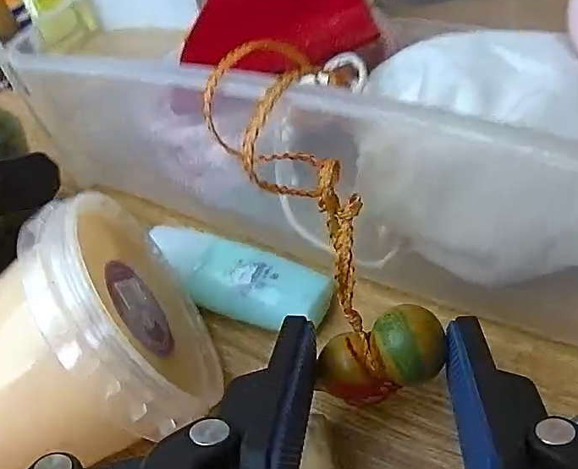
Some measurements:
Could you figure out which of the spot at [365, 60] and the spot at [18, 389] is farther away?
The spot at [365, 60]
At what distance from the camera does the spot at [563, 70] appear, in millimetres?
136 millimetres
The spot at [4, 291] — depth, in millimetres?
108 millimetres
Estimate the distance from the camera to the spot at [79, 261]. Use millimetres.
105 millimetres
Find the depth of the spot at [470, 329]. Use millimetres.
105 millimetres
